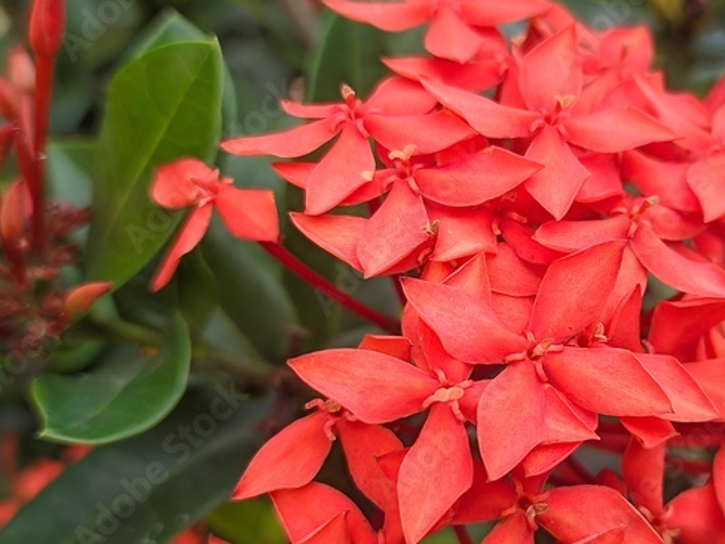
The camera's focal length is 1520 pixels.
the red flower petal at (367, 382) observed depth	18 centimetres
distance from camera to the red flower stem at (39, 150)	21 centimetres
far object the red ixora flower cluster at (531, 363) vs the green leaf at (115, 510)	the green leaf
